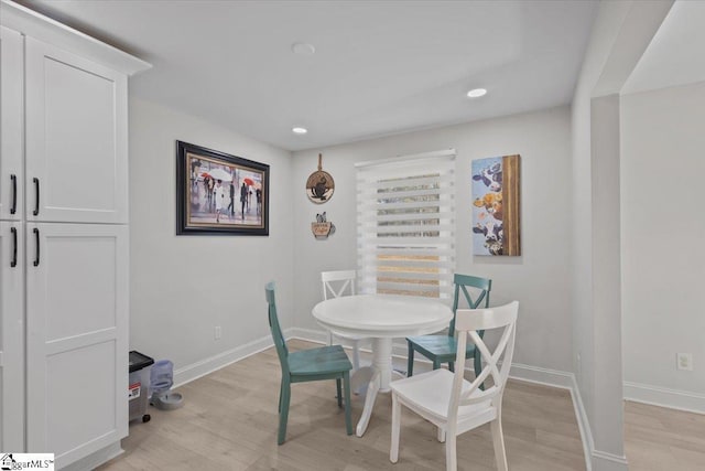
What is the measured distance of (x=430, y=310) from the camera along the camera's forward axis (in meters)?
2.40

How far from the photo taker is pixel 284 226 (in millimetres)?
4156

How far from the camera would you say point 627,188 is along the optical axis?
2.55 metres

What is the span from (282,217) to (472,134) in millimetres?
2387

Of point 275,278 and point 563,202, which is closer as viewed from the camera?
point 563,202

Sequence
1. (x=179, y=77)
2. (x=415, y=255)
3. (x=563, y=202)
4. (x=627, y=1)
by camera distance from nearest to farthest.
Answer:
(x=627, y=1) → (x=179, y=77) → (x=563, y=202) → (x=415, y=255)

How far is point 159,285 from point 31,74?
66.7 inches

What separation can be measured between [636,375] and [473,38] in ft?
9.19

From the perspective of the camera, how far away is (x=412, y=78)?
234cm

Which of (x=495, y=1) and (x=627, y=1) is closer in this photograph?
(x=627, y=1)

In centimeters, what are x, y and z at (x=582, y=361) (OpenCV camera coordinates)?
(156, 85, 221)

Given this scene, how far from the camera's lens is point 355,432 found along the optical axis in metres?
2.14

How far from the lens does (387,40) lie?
1.86m

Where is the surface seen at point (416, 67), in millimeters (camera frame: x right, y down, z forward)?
(432, -1122, 2180)

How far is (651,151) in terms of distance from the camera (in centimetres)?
249

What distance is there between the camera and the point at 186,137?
117 inches

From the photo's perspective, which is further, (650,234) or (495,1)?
(650,234)

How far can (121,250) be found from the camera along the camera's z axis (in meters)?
1.93

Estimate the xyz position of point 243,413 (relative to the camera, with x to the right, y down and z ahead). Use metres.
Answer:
(-0.80, 1.31, 2.41)

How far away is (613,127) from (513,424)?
196 centimetres

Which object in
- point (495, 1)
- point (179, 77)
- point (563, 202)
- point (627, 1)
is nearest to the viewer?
point (627, 1)

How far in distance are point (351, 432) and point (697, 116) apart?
10.9 ft

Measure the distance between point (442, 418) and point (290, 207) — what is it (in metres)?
3.23
